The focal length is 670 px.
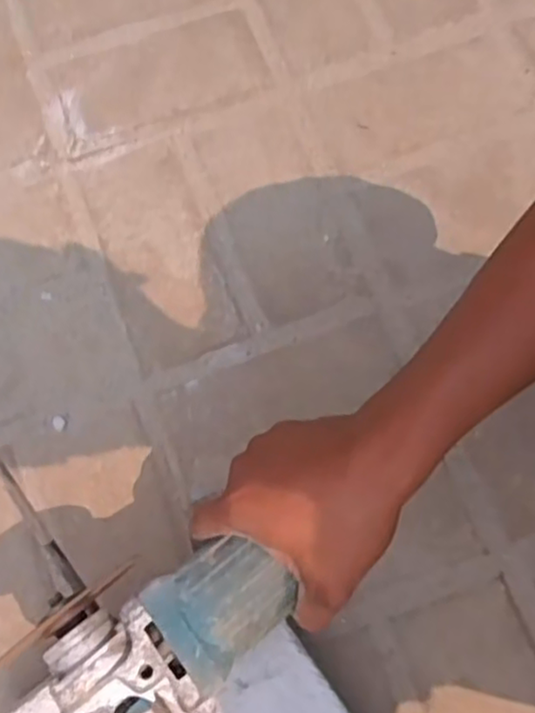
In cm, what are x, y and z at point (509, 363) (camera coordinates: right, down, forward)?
(11.7, 0.1, 34.3)

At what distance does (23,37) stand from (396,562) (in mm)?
557

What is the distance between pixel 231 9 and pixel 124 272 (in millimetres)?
269

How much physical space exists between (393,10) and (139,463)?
1.560 feet

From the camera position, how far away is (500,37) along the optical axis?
627mm

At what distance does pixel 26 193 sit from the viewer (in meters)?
0.572

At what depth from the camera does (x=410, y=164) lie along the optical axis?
1.949 ft

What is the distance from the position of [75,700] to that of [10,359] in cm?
27.7

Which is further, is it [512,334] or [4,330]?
[4,330]

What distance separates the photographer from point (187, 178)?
22.61 inches

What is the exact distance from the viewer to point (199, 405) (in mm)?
542

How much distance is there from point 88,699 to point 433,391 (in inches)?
9.25

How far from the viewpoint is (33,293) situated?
0.556 metres

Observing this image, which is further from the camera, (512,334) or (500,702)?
(500,702)

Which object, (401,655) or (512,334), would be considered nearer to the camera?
(512,334)

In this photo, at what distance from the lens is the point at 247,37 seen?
23.18 inches

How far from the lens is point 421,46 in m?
0.618

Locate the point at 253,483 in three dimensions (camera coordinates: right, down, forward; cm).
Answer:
(-1.0, 6.8, 38.3)

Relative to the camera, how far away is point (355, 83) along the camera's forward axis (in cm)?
59.8

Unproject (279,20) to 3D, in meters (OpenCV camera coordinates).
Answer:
(0.010, -0.315, 0.598)

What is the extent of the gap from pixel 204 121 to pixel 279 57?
0.096 meters
